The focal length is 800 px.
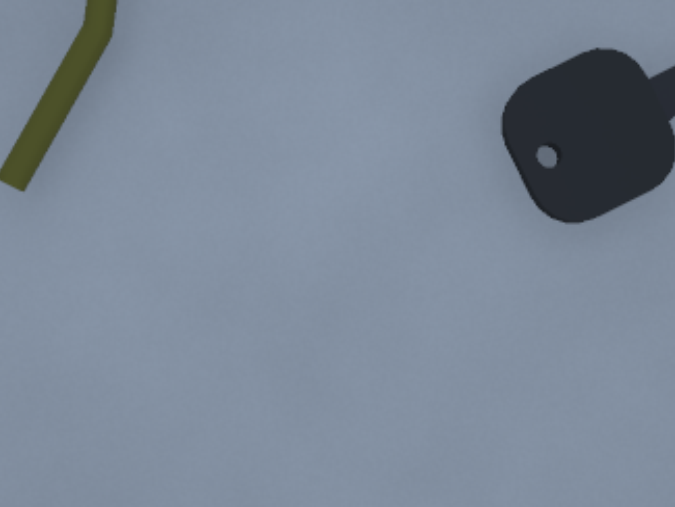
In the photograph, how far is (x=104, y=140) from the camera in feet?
0.44

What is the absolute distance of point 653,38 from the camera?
13.1 cm

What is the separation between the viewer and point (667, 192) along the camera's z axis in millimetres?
130

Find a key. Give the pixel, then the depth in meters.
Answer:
(622, 119), 0.127 meters

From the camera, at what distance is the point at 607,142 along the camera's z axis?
127 mm

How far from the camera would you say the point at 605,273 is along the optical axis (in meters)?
0.13

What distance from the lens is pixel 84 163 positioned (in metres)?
0.13

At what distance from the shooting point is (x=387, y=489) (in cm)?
12.9

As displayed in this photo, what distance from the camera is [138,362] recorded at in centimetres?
13.2
